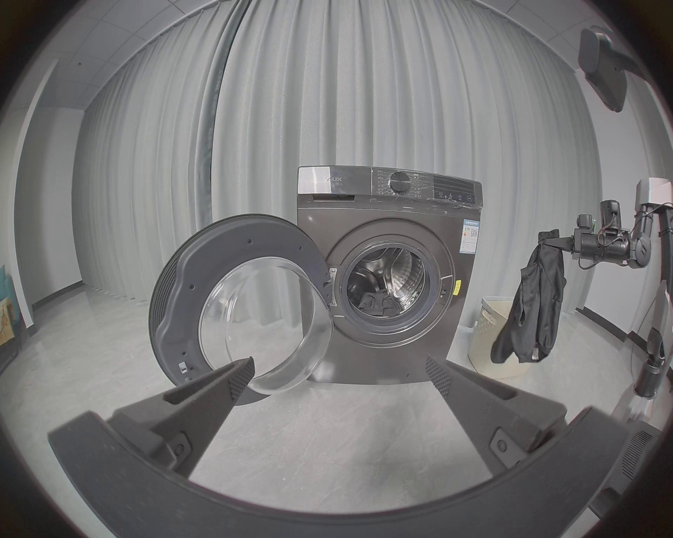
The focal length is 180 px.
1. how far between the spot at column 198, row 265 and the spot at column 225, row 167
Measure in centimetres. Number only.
95
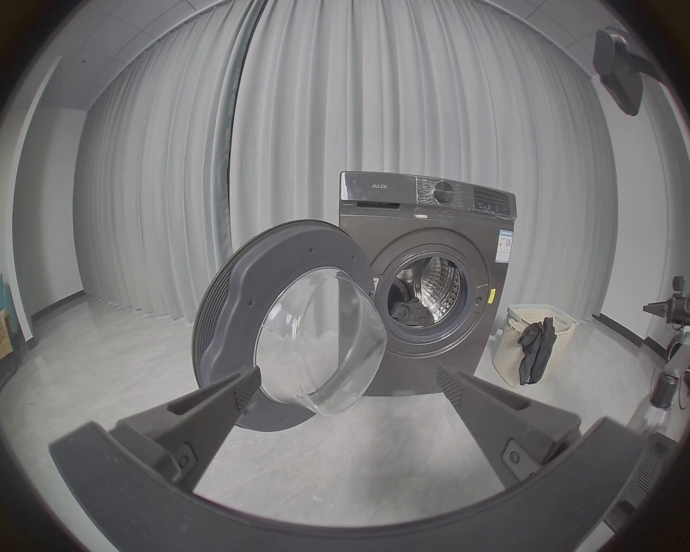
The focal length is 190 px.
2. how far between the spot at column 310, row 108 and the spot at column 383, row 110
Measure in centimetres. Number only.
38
